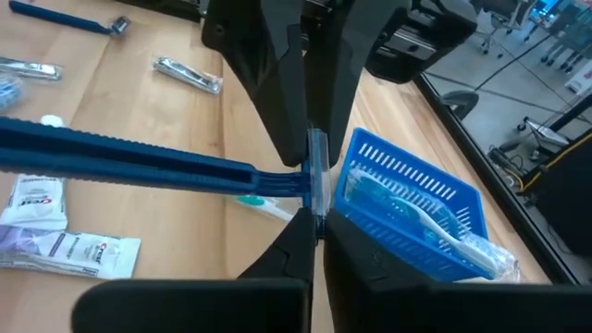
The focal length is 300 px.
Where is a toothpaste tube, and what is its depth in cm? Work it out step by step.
Pixel: (85, 254)
Endpoints: (66, 273), (70, 232)
Size in the image = √((70 − 66)² + (273 − 232)²) = 41 px
True size ≈ 2.6 cm
Distance = focal length × true size ÷ size in the image = 300 × 2.6 ÷ 41 = 19.0 cm
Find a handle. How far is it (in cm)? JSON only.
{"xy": [89, 27], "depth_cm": 35.9}
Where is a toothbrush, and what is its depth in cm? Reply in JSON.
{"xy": [250, 203], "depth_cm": 27.3}
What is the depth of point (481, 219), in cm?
29.2
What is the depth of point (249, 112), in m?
0.36
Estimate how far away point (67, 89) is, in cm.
29.2
